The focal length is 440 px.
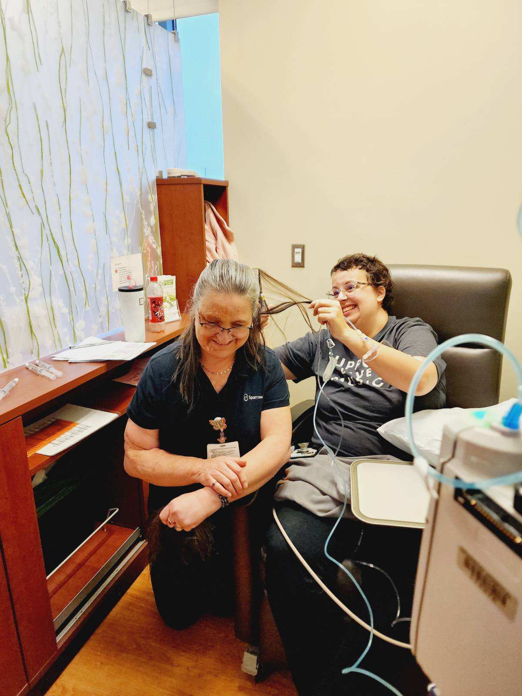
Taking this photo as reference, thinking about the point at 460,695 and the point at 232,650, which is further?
the point at 232,650

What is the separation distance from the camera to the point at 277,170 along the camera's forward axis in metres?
2.15

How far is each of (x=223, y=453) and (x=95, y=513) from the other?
0.87 metres

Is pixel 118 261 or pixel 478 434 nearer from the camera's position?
pixel 478 434

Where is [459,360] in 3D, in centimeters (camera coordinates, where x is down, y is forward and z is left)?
(5, 157, -72)

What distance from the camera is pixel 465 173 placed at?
189cm

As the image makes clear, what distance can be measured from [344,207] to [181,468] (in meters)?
1.47

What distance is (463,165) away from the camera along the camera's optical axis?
1887 millimetres

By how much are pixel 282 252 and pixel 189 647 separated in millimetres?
1727

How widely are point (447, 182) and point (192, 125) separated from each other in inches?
53.4

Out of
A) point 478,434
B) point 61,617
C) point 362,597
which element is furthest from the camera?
point 61,617

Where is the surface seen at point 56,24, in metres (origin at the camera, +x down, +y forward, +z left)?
(-1.06, 1.43, 0.67)

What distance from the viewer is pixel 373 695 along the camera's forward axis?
108 cm

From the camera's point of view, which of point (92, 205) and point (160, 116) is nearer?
point (92, 205)

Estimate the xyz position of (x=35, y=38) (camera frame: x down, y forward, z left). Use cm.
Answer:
(-96, 135, 70)

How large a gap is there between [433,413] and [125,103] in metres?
1.71

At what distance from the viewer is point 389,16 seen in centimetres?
183

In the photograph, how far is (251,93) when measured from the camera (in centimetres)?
209

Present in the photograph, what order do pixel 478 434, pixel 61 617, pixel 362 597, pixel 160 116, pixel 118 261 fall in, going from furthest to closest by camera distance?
pixel 160 116 → pixel 118 261 → pixel 61 617 → pixel 362 597 → pixel 478 434

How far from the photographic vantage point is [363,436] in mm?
1467

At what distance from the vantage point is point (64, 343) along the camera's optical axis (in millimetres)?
1589

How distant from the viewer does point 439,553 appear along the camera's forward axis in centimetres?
52

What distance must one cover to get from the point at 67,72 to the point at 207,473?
55.8 inches
